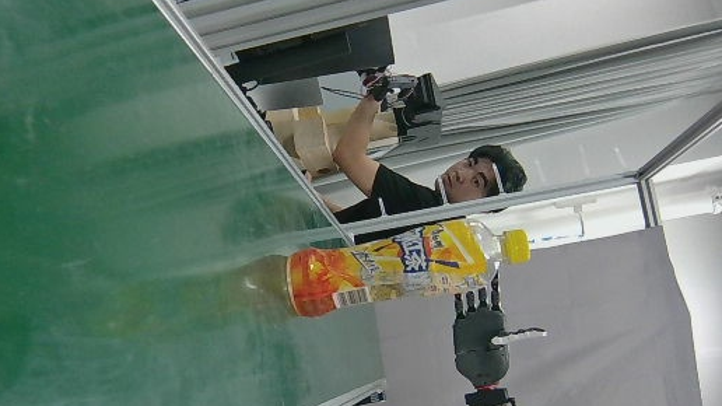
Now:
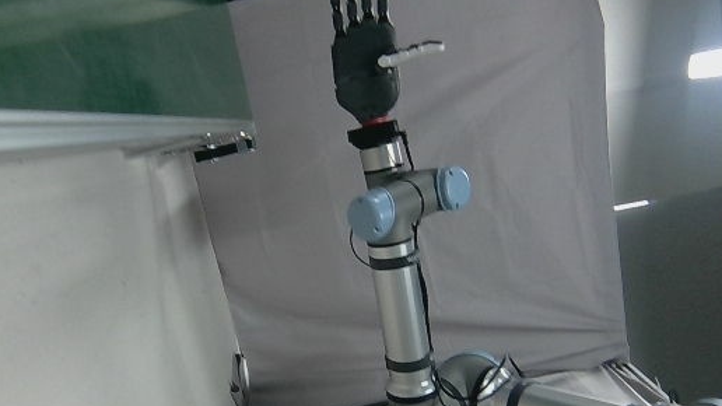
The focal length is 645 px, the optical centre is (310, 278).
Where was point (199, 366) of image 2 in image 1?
out of view
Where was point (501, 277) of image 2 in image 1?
out of view
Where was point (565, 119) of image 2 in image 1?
[660, 393]
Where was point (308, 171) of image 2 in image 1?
out of view
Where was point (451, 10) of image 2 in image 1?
[552, 297]
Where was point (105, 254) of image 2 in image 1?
out of view
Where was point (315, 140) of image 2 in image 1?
[433, 394]
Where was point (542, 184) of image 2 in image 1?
out of view
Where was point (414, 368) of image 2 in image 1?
out of view
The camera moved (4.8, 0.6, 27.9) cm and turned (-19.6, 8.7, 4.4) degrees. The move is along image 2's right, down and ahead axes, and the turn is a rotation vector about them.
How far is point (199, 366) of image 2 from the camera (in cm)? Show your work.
In image 1: out of view, so can't triangulate
Estimated depth: about 128.9 cm
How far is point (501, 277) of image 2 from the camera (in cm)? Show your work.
In image 1: out of view, so can't triangulate
Estimated depth: about 150.4 cm
